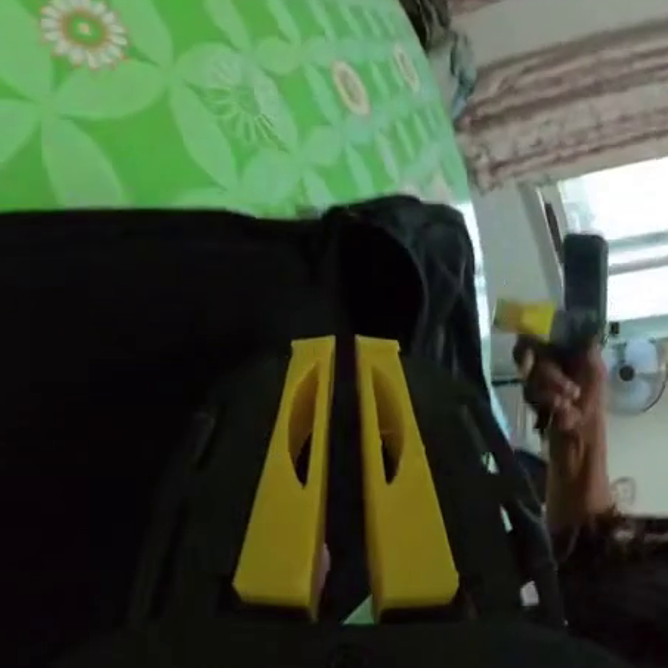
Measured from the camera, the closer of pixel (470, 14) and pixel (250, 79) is pixel (250, 79).
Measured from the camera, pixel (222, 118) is 21.2 cm away.
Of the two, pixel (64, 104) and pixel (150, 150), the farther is pixel (150, 150).
